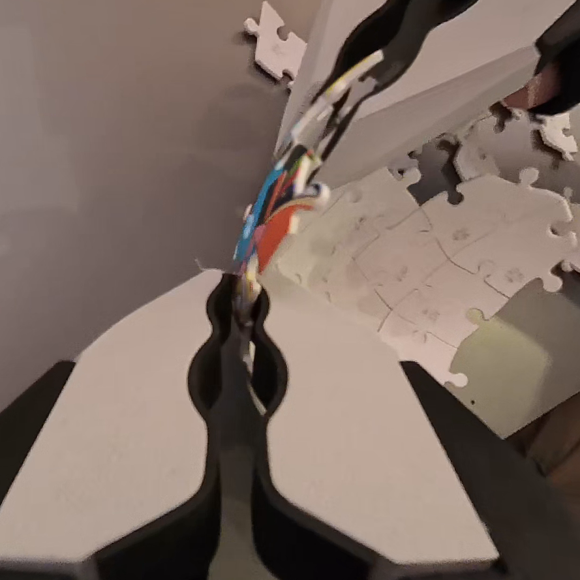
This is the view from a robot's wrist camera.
<question>Could you check if the surface at (304, 127) is closer to the camera than 50 millimetres?</question>
<answer>No.</answer>
<question>How far into the scene is the surface at (434, 37), counting from the camera in millimeters?</question>
<answer>141</answer>
<question>Range to the surface at (543, 36) in millimeters?</question>
<answer>135</answer>
